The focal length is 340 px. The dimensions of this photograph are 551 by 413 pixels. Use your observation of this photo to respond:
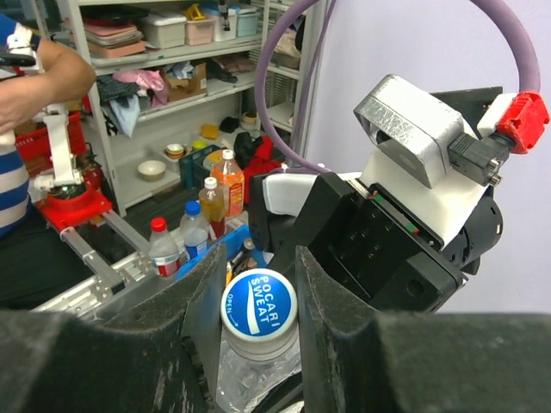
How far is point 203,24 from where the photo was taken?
6.635ft

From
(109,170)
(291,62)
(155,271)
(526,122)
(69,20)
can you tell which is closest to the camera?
(526,122)

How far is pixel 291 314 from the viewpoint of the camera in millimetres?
121

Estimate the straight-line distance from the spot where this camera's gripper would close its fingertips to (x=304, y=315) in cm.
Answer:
5.9

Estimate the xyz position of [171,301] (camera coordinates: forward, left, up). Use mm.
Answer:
(86, 27, -24)

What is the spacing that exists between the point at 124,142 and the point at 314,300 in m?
2.513

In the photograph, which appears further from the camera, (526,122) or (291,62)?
(291,62)

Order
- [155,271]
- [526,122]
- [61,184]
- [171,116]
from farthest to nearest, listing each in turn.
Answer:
1. [171,116]
2. [61,184]
3. [155,271]
4. [526,122]

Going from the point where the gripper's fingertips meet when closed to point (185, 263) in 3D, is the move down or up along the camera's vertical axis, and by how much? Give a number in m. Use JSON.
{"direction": "down", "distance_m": 0.113}

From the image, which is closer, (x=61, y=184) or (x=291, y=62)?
(x=61, y=184)

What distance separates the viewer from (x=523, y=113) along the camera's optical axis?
0.412 feet

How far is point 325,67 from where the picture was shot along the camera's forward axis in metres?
0.623

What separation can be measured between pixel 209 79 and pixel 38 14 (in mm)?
1068

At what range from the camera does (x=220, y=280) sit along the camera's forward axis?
4.63 inches

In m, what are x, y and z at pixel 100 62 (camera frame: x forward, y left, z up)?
(1.613, 0.860, 0.709)

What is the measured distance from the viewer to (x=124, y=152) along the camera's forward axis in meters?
2.347

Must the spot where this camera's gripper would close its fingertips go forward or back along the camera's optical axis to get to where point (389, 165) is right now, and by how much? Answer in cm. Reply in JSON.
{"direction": "forward", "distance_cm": 2.9}

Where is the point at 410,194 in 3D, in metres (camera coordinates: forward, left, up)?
(0.170, -0.067, 0.008)

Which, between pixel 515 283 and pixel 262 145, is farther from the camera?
pixel 262 145

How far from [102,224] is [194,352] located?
102.5 cm

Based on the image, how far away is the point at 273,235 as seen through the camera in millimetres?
506

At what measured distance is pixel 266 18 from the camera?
216.1 cm

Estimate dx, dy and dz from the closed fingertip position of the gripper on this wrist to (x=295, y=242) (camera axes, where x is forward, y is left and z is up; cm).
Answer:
(4.9, -1.6, 0.0)

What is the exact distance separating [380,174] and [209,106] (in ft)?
9.083

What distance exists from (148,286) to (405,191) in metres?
0.755

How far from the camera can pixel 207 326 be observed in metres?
0.094

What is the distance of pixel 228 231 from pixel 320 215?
0.817m
